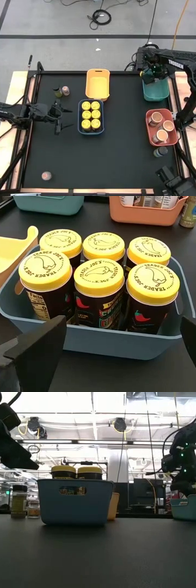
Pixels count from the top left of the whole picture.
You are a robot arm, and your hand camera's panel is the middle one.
<question>Give me the side offset to the blue tray at (95,338), measured from the fingertips. Tell me briefly.</question>
<answer>For the blue tray at (95,338): 2 cm to the left.</answer>
<question>Report the blue tray at (95,338)'s offset above or below the gripper's aim line in the gripper frame. Tell me briefly.</question>
<answer>5 cm down.</answer>
<question>How much reach is still needed along the approach axis to get level with the blue tray at (95,338)? Tell me briefly.</question>
<answer>Close to 6 cm.</answer>
